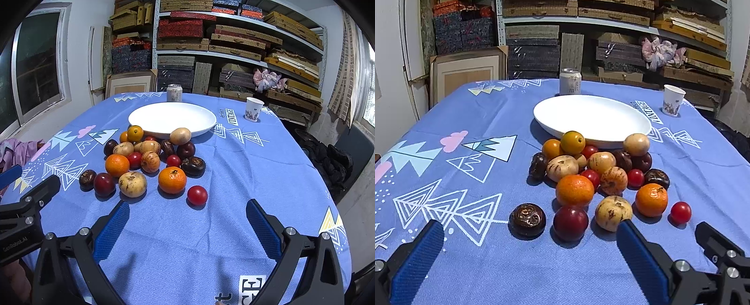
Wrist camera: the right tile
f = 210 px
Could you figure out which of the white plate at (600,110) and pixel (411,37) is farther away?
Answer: Pixel (411,37)
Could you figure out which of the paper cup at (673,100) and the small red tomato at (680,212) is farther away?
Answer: The paper cup
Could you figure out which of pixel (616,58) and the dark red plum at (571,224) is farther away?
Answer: Pixel (616,58)
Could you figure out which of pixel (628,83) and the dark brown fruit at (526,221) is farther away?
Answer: Pixel (628,83)
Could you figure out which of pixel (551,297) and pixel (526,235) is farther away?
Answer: Pixel (526,235)
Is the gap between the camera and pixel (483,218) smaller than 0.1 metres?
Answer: No
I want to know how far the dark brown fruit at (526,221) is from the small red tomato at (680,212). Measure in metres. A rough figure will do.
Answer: 0.20 metres
